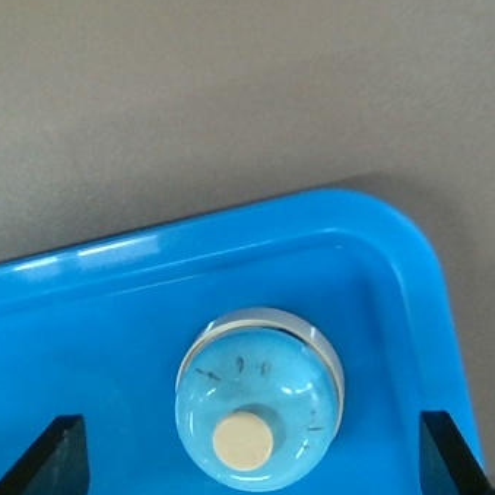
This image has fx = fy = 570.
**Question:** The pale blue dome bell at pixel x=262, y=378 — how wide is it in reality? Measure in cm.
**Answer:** Close to 5.8 cm.

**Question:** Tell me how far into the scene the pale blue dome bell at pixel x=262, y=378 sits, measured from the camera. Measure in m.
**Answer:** The depth is 0.188 m.

